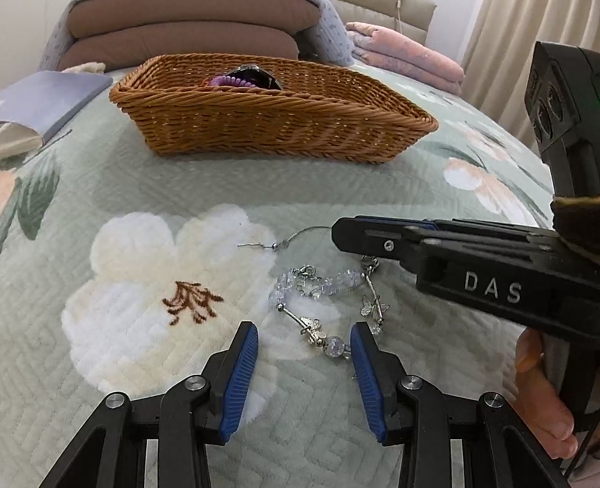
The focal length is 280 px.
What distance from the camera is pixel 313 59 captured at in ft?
2.337

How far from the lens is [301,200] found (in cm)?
19.4

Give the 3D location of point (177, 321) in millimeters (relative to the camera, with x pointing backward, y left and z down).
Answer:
(-115, 56, 35)

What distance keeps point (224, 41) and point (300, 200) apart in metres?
0.563

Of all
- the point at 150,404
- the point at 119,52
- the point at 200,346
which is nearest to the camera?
the point at 150,404

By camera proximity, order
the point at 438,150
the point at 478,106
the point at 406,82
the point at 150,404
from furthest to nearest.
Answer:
the point at 478,106 → the point at 406,82 → the point at 438,150 → the point at 150,404

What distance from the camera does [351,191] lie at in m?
0.216

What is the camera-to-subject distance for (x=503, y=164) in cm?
44.2

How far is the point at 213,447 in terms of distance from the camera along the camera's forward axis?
0.082 metres

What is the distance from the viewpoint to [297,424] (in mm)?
95

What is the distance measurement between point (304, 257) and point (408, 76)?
1.387m

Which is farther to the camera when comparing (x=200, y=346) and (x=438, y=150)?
(x=438, y=150)

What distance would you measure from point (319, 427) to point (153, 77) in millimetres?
327

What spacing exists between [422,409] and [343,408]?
0.051 m

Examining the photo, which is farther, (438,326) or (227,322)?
(438,326)

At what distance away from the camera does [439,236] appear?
0.327 feet

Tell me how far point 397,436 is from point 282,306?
85 millimetres

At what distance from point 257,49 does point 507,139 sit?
87.8 cm

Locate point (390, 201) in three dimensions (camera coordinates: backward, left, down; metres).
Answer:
(-0.219, -0.074, -0.035)

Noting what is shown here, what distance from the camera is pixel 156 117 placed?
0.163 meters

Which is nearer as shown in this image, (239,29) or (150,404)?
(150,404)

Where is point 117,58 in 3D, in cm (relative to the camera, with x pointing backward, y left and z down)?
(-42.7, 41.6, -42.9)

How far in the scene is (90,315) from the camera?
0.104 metres
